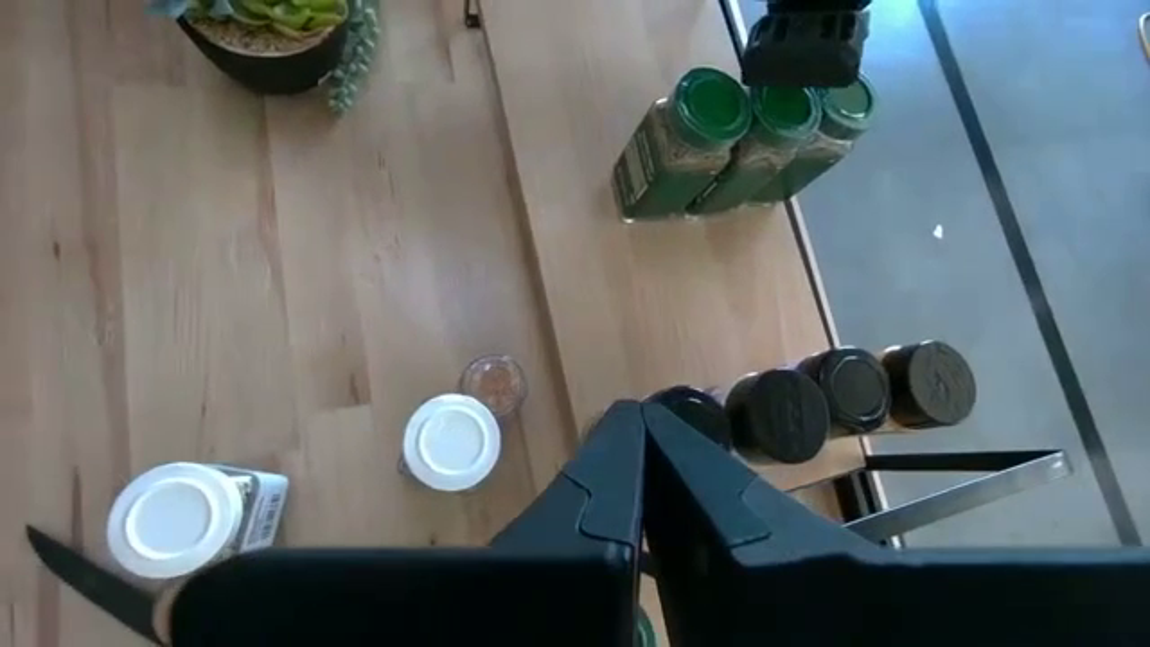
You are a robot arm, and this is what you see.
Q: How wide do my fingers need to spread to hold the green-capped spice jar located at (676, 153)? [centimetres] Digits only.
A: 5.2
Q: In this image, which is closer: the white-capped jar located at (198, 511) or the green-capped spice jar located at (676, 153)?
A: white-capped jar
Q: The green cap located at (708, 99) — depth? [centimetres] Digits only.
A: 30.5
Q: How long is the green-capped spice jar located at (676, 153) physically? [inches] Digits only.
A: 4.2
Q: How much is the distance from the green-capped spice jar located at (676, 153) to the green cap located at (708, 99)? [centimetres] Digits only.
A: 3.2
